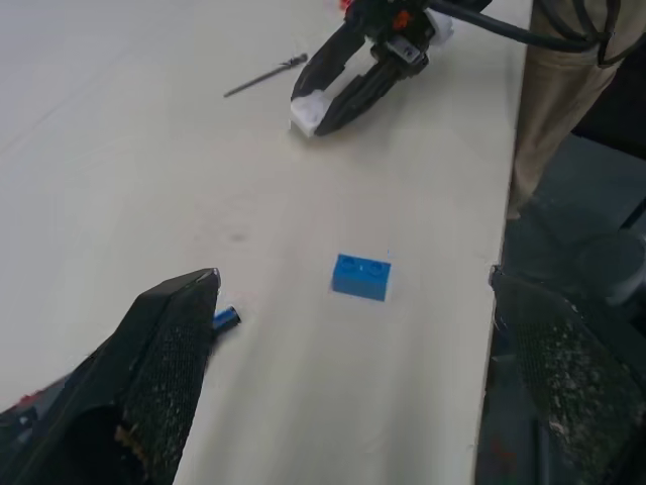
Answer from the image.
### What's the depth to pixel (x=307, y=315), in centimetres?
~23.4 cm

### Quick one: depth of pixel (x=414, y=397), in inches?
~8.1 in

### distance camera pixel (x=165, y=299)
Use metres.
~0.074 m

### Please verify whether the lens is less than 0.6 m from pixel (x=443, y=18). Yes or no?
yes

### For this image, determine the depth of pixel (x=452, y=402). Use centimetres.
~20.3 cm

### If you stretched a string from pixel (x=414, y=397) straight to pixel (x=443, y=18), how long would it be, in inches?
~10.2 in

